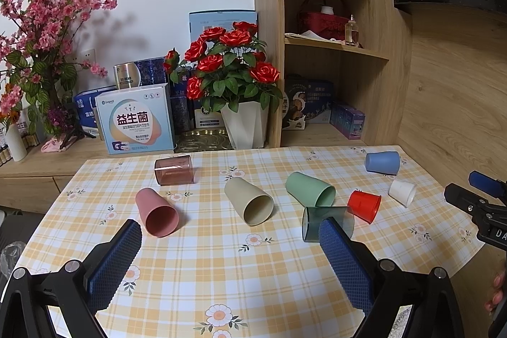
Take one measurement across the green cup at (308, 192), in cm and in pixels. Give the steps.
Actual span ≈ 6.5 cm
Endpoints: (304, 206), (314, 177)
Span in pixels = √((314 − 304)² + (206 − 177)²) = 31 px
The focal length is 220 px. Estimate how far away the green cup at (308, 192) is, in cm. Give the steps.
Depth = focal length × actual span ÷ span in pixels = 220 × 6.5 ÷ 31 = 46.1 cm
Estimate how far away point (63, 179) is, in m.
0.697
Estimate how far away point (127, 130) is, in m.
0.740
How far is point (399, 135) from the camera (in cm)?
70.2
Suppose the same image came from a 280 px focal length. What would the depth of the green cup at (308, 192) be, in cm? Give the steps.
Depth = focal length × actual span ÷ span in pixels = 280 × 6.5 ÷ 31 = 58.7 cm
